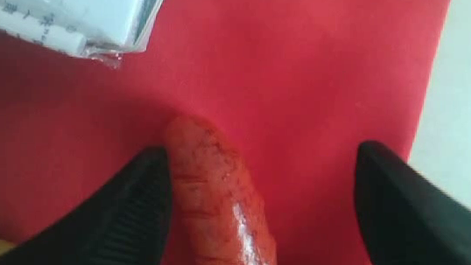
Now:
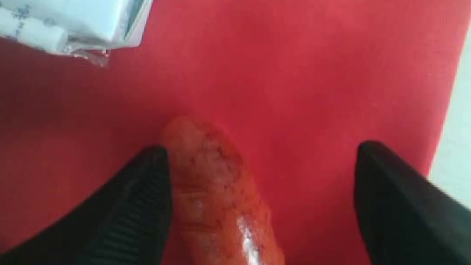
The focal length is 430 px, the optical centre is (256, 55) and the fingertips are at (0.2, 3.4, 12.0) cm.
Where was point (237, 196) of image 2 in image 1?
[233, 186]
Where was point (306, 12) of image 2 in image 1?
[296, 22]
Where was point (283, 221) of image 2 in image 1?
[275, 210]
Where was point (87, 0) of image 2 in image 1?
[104, 10]
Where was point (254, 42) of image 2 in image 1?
[249, 47]
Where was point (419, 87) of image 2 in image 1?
[397, 90]
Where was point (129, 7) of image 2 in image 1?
[139, 16]
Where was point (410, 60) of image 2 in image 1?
[388, 66]
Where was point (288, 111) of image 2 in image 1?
[280, 110]
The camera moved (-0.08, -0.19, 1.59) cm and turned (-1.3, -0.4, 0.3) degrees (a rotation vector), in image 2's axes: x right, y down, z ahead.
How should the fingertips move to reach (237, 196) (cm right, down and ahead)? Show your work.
In image 1: (233, 186)
Lens distortion: small
With the camera's turn undone = (233, 186) rotated by (1.3, 0.4, -0.3) degrees = (237, 175)
Shift in y = 175 - 196 = -21 px
Pixels from centre = 175 - 55 = 120 px
Depth = (focal length · move down - pixels from centre · move ahead) / shift = (430 · (-0.19) - 120 · 1.59) / (-21) = (-81.7 - 190.8) / (-21) = -272.5 / (-21) = 13.0 cm
Right of the camera = (x - centre x) · depth / focal length = (237 - 256) · 13.0 / 430 = -0.6 cm
Down from the camera = (y - centre y) · depth / focal length = (196 - 55) · 13.0 / 430 = 4.3 cm
Offset = (right, down, depth) - fingertips = (-0.6, 4.3, 13.0) - (0.2, 3.4, 12.0) = (-0.8, 0.9, 1.0) cm
Between the fingers? maybe
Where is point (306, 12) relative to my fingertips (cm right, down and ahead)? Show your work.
In image 1: (296, 22)
Lens distortion: small
With the camera's turn undone = (296, 22) rotated by (1.3, 0.4, -0.3) degrees = (299, 12)
Shift in x = 299 - 306 = -7 px, too small to triangulate
Estimated depth ≈ 14.4 cm
Right of the camera = (x - centre x) · depth / focal length = (306 - 256) · 14.4 / 430 = 1.7 cm
Down from the camera = (y - centre y) · depth / focal length = (12 - 55) · 14.4 / 430 = -1.4 cm
Offset = (right, down, depth) - fingertips = (1.7, -1.4, 14.4) - (0.2, 3.4, 12.0) = (1.5, -4.8, 2.4) cm
Between the fingers? no
